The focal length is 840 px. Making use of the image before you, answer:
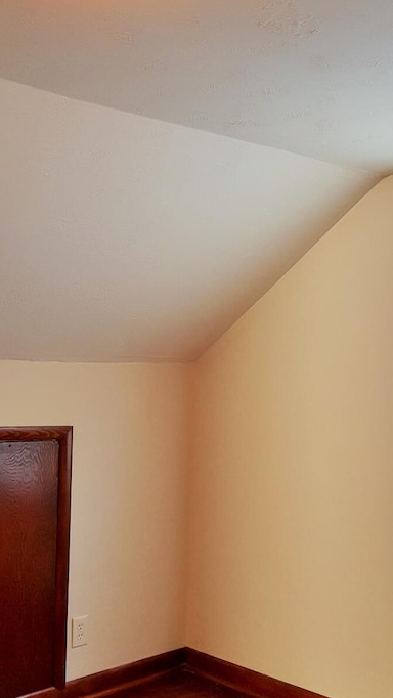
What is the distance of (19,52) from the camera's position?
7.01 feet

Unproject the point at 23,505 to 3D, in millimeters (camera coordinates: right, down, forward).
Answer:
(-709, 639, 3407)

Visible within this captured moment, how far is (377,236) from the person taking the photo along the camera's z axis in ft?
10.9

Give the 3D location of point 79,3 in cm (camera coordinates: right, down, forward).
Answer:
(-25, -74, 186)

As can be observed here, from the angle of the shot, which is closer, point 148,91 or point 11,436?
point 148,91

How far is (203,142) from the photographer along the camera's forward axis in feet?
9.19

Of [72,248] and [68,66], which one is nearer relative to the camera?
[68,66]

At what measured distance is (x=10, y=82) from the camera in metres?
2.33

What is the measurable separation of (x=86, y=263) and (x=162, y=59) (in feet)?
3.44

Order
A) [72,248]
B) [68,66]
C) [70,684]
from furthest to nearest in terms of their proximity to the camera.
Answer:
[70,684] > [72,248] > [68,66]

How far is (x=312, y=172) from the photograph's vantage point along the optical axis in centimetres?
316

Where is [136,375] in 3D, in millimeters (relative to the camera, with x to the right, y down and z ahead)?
(-276, 122, 3871)

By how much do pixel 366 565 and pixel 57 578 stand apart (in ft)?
4.24

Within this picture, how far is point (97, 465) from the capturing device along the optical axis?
3706mm

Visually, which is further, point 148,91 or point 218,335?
point 218,335

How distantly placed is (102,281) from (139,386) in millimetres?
800

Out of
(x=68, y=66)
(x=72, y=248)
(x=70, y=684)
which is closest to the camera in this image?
(x=68, y=66)

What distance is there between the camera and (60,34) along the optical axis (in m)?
2.03

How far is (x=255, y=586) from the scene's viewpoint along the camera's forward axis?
3.74 meters

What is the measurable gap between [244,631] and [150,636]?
46 cm

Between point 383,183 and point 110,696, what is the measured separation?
8.09 ft

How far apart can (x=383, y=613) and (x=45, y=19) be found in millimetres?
2434

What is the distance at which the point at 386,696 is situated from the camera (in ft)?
10.4
